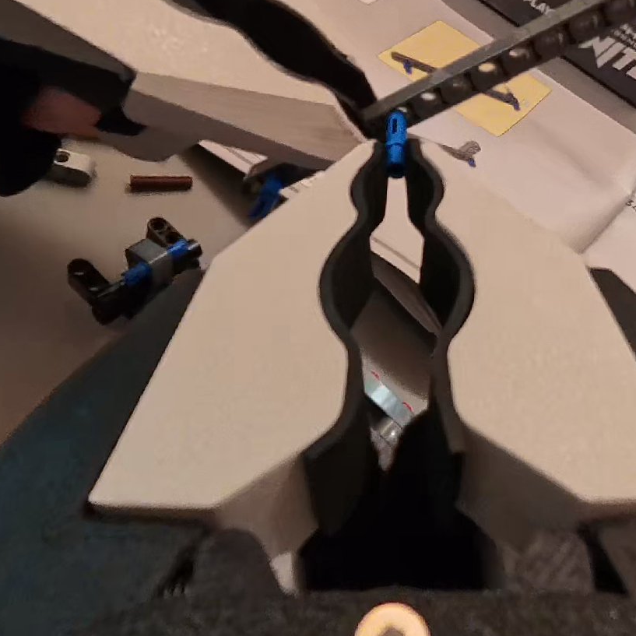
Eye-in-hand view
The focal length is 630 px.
Range to the spot at pixel x=435, y=18? I need it in centimeters. Just the number.
35.6

Measured from the camera, is the spot at pixel x=254, y=89 farther than the spot at pixel x=131, y=391? Write 1 for yes and 0 for no.
1

Out of the spot at pixel x=601, y=226 and the spot at pixel x=302, y=167, which is closer in?
spot at pixel x=302, y=167

camera to the spot at pixel x=348, y=194 distance pls
I need it in centimeters. Just the number.
11.1

